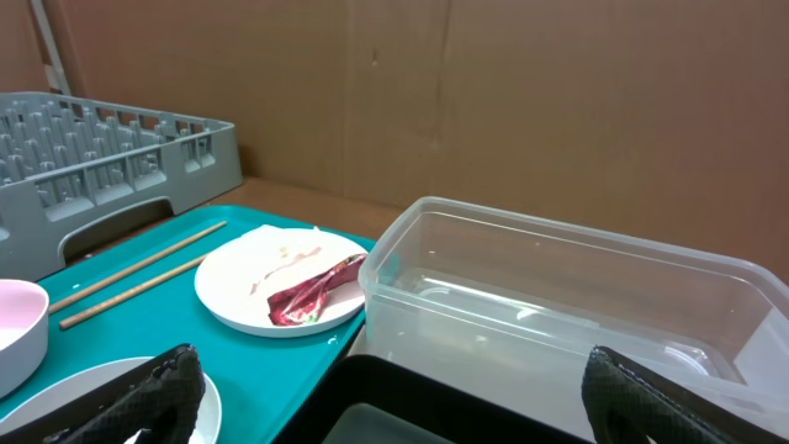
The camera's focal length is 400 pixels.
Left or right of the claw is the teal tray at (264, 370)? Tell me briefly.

My answer: left.

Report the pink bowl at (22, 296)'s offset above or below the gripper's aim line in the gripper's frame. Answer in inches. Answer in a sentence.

You'd move 4.5 inches down.

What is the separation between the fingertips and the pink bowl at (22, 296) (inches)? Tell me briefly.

About 14.3 inches.

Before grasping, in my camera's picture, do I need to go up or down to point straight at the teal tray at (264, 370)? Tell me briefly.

Direction: down.

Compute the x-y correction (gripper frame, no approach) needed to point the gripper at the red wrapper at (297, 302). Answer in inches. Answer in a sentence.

It's 3.5 inches left and 6.0 inches down.

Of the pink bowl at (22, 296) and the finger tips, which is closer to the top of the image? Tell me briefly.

The pink bowl at (22, 296) is closer to the top edge than the finger tips.

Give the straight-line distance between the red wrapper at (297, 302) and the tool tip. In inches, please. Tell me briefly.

roughly 11.6 inches

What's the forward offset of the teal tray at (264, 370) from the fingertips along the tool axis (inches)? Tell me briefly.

6.7 inches more.

